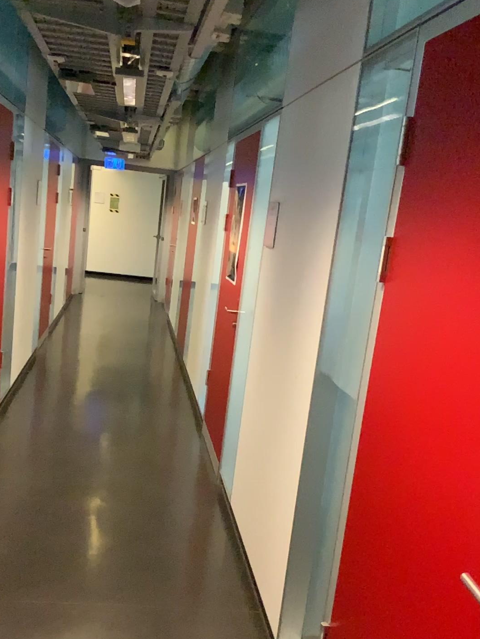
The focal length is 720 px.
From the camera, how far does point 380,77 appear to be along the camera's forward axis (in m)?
2.36

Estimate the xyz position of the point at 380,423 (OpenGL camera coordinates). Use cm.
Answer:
(37, -28, -191)

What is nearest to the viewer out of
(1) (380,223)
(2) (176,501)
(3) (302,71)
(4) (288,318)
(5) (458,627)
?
(5) (458,627)

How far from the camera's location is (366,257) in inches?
96.2

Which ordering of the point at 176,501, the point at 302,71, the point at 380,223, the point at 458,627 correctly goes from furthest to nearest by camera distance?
the point at 176,501, the point at 302,71, the point at 380,223, the point at 458,627

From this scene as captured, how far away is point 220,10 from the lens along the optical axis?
265 cm

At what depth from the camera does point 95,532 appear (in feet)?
11.4

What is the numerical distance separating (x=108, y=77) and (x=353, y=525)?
3.02 meters

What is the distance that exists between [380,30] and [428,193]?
887 mm

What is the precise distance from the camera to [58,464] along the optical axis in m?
4.30

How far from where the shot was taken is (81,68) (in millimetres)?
3889

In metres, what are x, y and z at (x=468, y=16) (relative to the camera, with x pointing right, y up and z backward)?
(0.48, 0.64, -1.59)

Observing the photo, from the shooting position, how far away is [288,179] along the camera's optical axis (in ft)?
10.5

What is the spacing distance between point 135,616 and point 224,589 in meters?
0.46

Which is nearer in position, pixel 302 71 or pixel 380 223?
pixel 380 223

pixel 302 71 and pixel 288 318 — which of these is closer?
pixel 302 71

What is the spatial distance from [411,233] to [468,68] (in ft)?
1.34

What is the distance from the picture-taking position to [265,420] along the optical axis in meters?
3.30

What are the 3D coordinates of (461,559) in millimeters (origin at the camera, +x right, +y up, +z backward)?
(432, -468, -1408)

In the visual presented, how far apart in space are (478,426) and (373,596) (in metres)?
0.67

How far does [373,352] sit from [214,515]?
7.18 ft

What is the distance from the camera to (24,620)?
2.68 m

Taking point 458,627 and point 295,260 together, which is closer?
point 458,627
